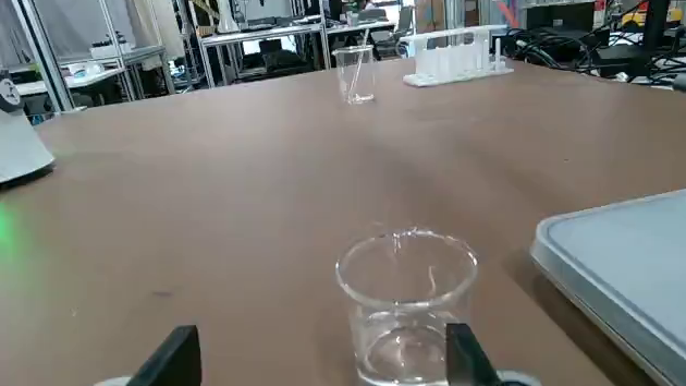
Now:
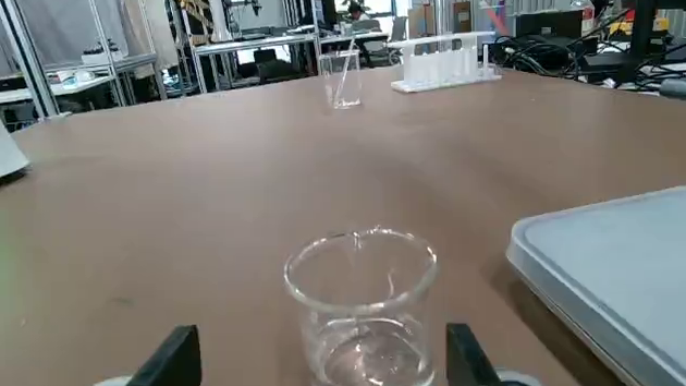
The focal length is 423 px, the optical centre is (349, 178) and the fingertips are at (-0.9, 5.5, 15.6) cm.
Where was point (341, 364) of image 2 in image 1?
[383, 354]
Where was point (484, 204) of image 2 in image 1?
[502, 202]
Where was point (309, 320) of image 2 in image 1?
[356, 313]
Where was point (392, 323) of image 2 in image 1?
[430, 317]
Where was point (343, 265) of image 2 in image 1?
[385, 264]
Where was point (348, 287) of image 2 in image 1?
[390, 284]
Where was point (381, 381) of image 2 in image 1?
[420, 370]
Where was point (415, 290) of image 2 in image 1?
[457, 290]
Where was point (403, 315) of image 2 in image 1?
[443, 312]
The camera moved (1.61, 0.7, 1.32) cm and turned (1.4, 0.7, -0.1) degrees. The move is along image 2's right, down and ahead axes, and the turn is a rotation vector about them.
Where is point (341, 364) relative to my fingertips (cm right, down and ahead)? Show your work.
Match in image 1: (383, 354)
Lens distortion: small
Corrected for the turn = (383, 354) rotated by (-1.4, -0.7, 0.1) degrees = (378, 366)
Shift in x = 378 - 341 = 37 px
Pixels from centre = 378 - 349 = 29 px
Depth = (focal length × move right - pixels from centre × move ahead) / shift = (423 × 1.61 - 29 × 1.32) / 37 = (681.03 - 38.28) / 37 = 642.75 / 37 = 17.4 cm
Right of the camera = (x - centre x) × depth / focal length = (341 - 349) × 17.4 / 423 = -0.3 cm
Down from the camera = (y - centre y) × depth / focal length = (364 - 178) × 17.4 / 423 = 7.7 cm
Offset = (right, down, depth) - fingertips = (-0.3, 7.7, 17.4) - (-0.9, 5.5, 15.6) = (0.6, 2.2, 1.8) cm
Between the fingers? no
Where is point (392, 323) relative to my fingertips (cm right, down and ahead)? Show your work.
Match in image 1: (430, 317)
Lens distortion: small
Corrected for the turn = (430, 317) rotated by (-1.4, -0.7, 0.1) degrees = (425, 328)
Shift in x = 425 - 392 = 33 px
Pixels from centre = 425 - 349 = 76 px
Depth = (focal length × move right - pixels from centre × move ahead) / shift = (423 × 1.61 - 76 × 1.32) / 33 = (681.03 - 100.32) / 33 = 580.71 / 33 = 17.6 cm
Right of the camera = (x - centre x) × depth / focal length = (392 - 349) × 17.6 / 423 = 1.8 cm
Down from the camera = (y - centre y) × depth / focal length = (323 - 178) × 17.6 / 423 = 6.0 cm
Offset = (right, down, depth) - fingertips = (1.8, 6.0, 17.6) - (-0.9, 5.5, 15.6) = (2.7, 0.5, 2.0) cm
Between the fingers? no
